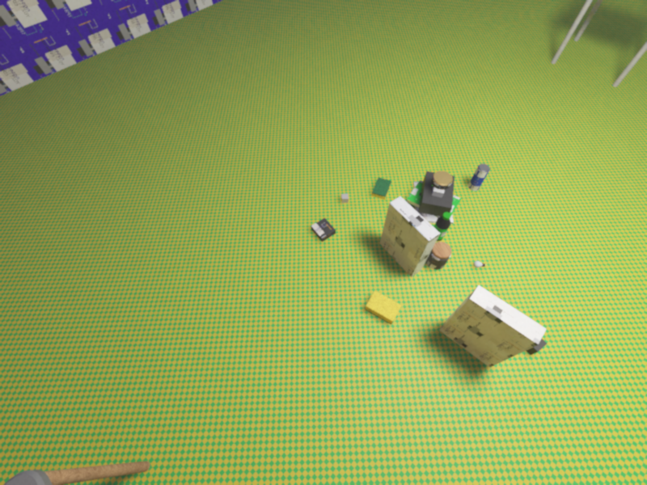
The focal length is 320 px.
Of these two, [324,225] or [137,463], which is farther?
[324,225]

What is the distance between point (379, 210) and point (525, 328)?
78.2 cm

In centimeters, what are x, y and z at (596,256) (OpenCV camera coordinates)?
(114.5, 5.9, 135.2)

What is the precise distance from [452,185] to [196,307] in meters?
1.203

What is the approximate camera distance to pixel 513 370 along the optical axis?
44.20 inches

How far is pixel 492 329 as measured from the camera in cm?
96.4

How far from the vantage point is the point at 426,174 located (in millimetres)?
1475

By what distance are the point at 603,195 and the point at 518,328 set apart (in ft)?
3.642

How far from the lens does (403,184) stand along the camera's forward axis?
1582 millimetres

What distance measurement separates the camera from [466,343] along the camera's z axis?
113.1 centimetres

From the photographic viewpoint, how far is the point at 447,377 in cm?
111.6

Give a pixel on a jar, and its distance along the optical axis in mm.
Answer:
(439, 255), 1251 mm

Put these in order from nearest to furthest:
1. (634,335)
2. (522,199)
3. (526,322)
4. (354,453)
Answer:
(526,322) → (354,453) → (634,335) → (522,199)

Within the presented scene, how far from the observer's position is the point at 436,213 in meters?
1.426

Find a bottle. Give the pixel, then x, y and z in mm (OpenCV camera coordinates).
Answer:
[442,225], at (486, -71, 1313)

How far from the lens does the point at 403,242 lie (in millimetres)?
1224

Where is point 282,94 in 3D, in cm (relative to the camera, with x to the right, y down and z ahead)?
(-25.2, -90.9, 198.5)

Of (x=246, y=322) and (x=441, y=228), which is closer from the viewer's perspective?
(x=246, y=322)

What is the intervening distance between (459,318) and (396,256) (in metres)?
0.371

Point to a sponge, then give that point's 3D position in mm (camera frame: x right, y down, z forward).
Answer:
(382, 307), at (223, 245, 1211)
